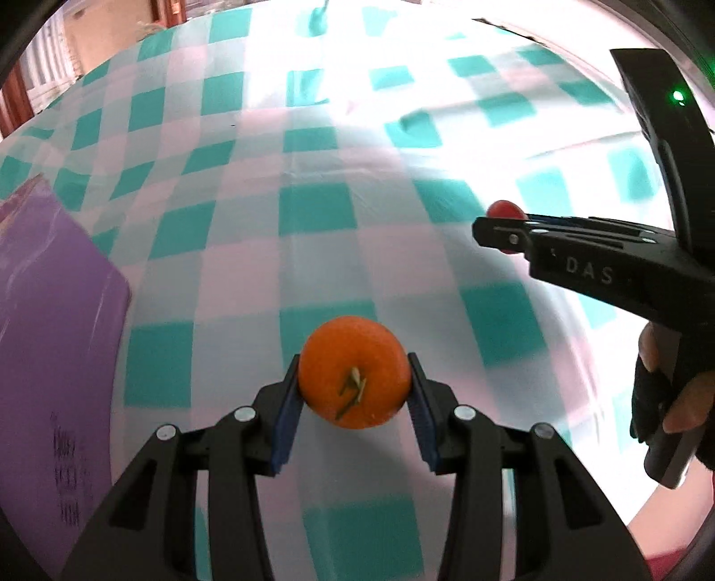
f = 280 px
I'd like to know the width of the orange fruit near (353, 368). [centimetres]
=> 4.1
